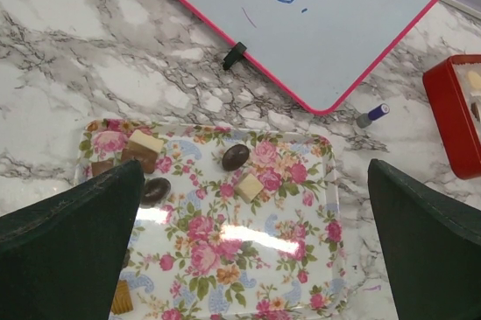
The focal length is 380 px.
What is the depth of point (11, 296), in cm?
7.4
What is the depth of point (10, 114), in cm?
38.7
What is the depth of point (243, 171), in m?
0.451
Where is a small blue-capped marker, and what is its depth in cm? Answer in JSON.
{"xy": [365, 119], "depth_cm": 52.4}
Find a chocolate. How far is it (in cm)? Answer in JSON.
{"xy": [236, 154], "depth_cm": 43.3}
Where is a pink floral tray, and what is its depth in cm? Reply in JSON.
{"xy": [236, 263], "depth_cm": 41.3}
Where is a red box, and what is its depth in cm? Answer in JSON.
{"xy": [453, 117], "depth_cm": 56.3}
